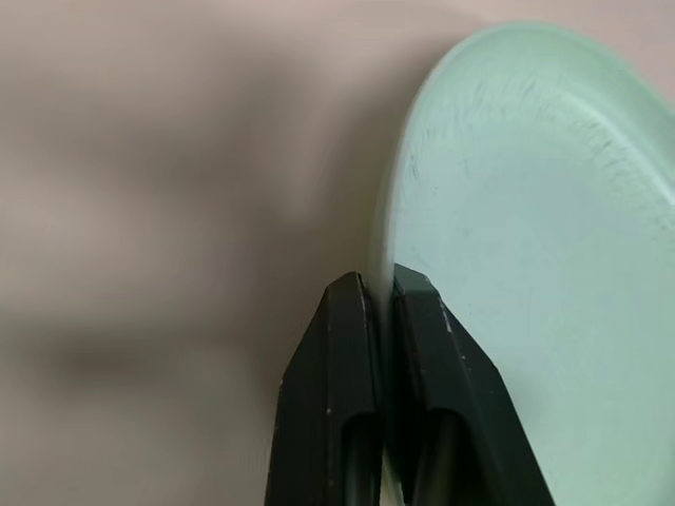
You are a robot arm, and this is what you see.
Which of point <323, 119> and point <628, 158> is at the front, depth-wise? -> point <323, 119>
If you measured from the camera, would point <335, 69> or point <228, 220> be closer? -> point <228, 220>
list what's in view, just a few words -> Mint green plate, black gripper fingers, blurry beige-brown background
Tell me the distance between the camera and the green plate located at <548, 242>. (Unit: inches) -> 5.7 inches
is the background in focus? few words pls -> No, it's very blurry
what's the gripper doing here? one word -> Grasping
